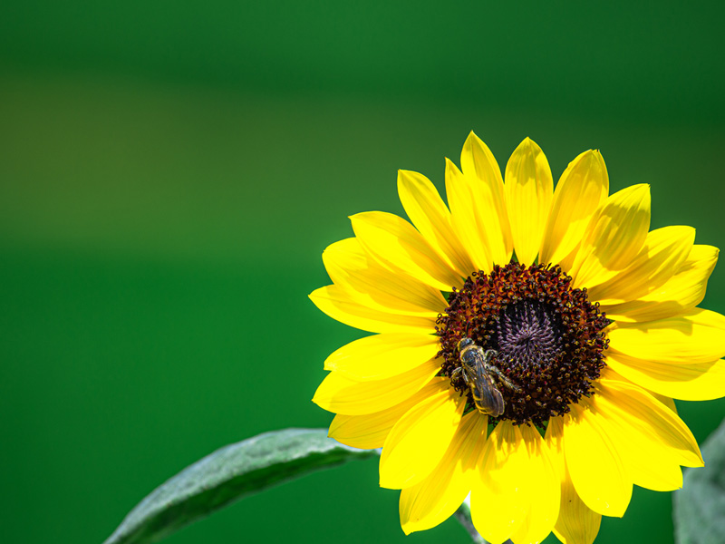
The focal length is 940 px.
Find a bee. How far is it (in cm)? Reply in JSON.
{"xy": [482, 377], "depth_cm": 15.2}
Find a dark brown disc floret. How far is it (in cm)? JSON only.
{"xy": [526, 337], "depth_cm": 16.1}
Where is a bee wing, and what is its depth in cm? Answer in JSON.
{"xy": [486, 386], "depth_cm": 15.2}
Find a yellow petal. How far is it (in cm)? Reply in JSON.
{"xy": [488, 198], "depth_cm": 15.7}
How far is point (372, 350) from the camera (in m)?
0.157
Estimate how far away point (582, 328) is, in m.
0.159
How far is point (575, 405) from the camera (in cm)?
15.9
